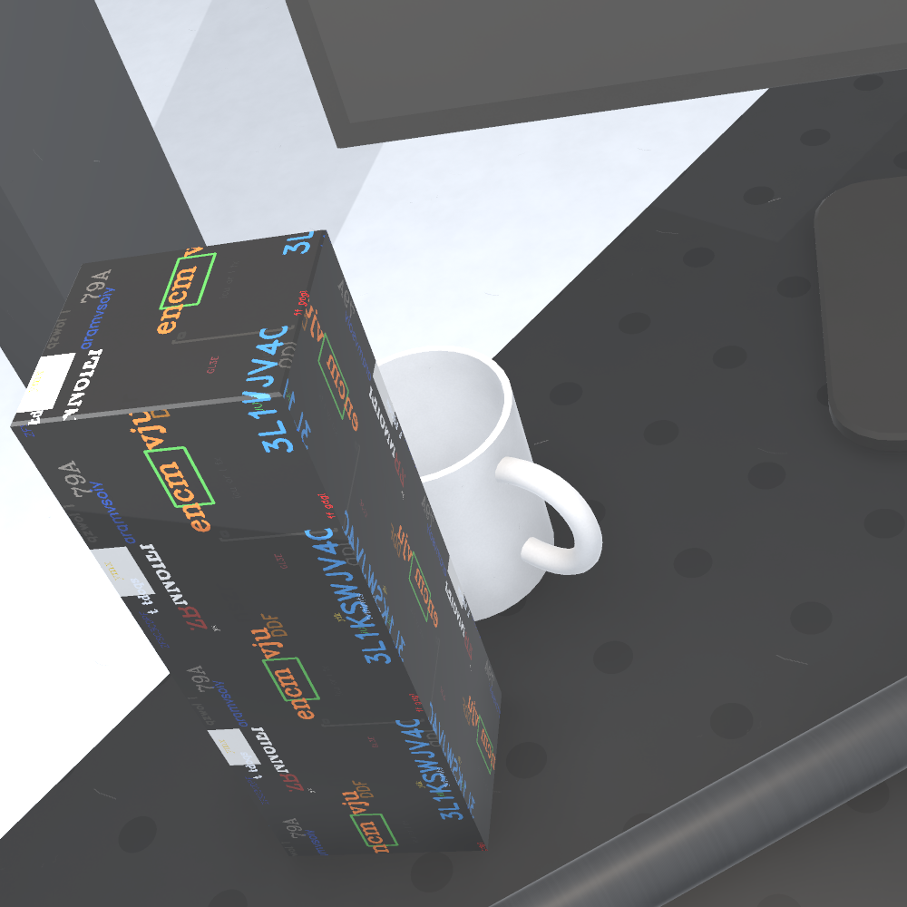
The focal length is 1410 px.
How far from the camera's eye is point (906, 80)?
72.9 centimetres

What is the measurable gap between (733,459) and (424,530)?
18.5 cm

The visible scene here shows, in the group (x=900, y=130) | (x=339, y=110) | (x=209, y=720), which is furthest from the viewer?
(x=900, y=130)

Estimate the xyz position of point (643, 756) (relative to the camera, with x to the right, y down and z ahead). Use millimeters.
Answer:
(66, 105, 490)

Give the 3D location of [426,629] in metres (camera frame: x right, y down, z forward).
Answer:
(-0.008, 0.054, 0.432)

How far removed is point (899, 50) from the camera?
520 mm

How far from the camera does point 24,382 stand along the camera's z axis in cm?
210.5

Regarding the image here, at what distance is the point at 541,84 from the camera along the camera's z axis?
548 mm

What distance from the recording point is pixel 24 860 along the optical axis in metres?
0.523

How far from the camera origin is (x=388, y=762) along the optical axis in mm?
444

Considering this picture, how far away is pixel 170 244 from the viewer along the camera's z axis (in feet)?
5.968

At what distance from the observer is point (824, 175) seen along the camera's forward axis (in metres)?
0.691

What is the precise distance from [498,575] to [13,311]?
1514mm

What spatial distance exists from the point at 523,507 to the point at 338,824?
0.442 feet

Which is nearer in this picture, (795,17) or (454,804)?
(454,804)

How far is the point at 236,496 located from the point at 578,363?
307 millimetres

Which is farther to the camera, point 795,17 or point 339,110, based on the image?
point 339,110

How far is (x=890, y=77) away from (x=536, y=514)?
0.350 meters

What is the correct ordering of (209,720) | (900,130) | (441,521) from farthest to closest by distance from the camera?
(900,130) > (441,521) > (209,720)

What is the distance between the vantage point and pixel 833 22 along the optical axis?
0.514 meters

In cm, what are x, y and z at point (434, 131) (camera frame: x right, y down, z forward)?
(-0.7, -13.0, 57.0)

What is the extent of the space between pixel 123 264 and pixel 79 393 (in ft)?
0.167

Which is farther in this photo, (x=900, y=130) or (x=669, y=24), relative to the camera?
(x=900, y=130)
